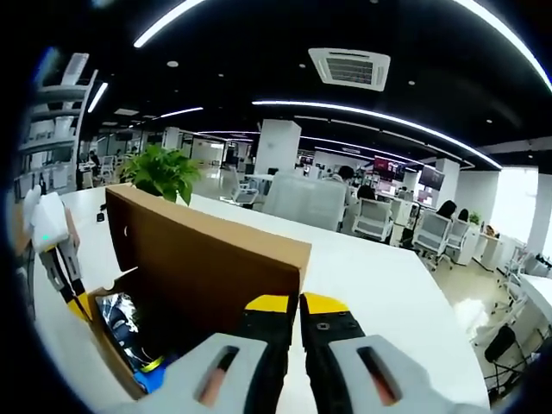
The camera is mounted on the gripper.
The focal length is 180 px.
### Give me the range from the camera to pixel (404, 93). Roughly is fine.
The camera sees pixel (404, 93) at a depth of 203 cm.

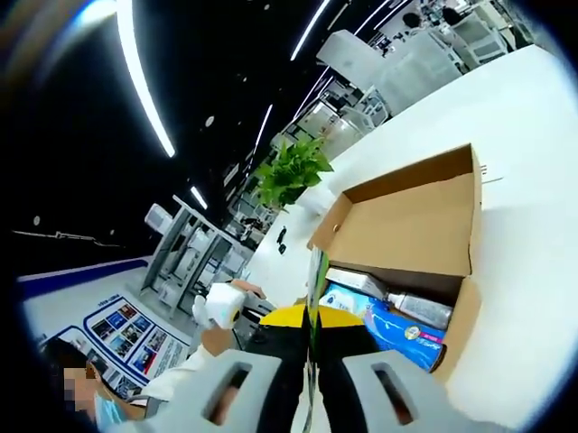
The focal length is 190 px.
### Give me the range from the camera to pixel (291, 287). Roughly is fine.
The camera sees pixel (291, 287) at a depth of 52 cm.

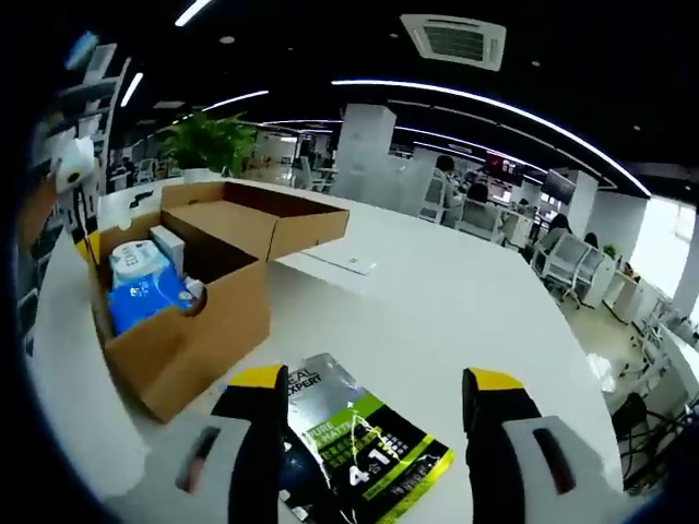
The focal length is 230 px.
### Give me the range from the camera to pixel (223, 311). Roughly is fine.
The camera sees pixel (223, 311) at a depth of 15 cm.

